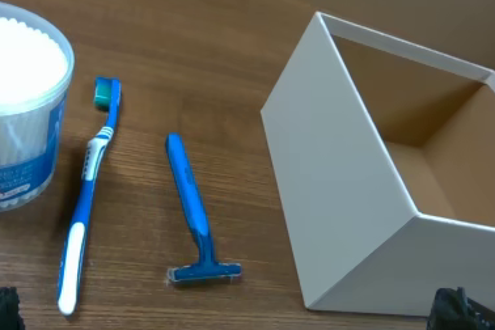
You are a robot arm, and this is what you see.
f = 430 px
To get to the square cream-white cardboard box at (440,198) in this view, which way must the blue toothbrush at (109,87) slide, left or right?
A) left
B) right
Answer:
B)
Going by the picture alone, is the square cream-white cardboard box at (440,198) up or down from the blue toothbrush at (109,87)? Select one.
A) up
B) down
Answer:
B)
